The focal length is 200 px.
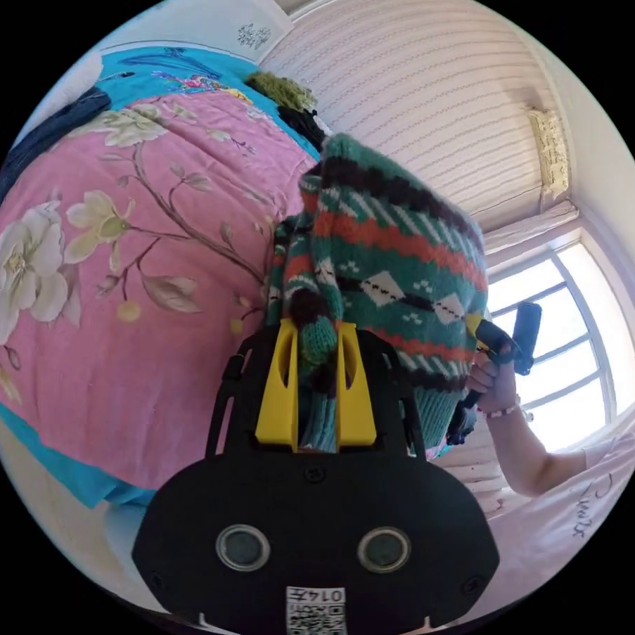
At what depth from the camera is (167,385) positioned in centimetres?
11.0

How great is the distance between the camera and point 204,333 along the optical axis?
143 millimetres

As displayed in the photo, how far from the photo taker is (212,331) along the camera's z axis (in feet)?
0.485

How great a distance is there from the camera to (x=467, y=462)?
3.181 ft

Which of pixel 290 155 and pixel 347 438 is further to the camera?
pixel 290 155

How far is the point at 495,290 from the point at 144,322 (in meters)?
2.380

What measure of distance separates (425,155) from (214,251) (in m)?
1.803

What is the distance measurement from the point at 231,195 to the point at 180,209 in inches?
3.01

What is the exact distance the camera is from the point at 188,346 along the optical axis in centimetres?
12.9

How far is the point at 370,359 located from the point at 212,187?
0.244 m

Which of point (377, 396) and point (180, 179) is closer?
point (377, 396)

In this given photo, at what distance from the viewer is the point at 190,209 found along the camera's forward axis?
0.504 ft

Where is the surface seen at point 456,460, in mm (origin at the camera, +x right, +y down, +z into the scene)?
(1054, 1087, 1039)

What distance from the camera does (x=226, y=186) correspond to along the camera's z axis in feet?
0.654

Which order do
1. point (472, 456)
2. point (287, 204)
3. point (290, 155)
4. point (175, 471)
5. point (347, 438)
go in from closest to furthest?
1. point (347, 438)
2. point (175, 471)
3. point (287, 204)
4. point (290, 155)
5. point (472, 456)

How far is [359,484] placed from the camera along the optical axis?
0.137 feet

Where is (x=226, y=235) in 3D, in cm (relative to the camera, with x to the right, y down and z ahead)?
(-9.2, -8.2, 17.9)

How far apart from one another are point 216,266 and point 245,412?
0.469 feet

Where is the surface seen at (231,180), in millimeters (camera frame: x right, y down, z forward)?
(-113, -179, 209)

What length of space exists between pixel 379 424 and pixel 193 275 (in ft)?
0.549

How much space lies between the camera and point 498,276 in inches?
57.76

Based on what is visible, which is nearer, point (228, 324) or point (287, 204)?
point (228, 324)

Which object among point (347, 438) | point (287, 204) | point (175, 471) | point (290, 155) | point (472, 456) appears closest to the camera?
point (347, 438)
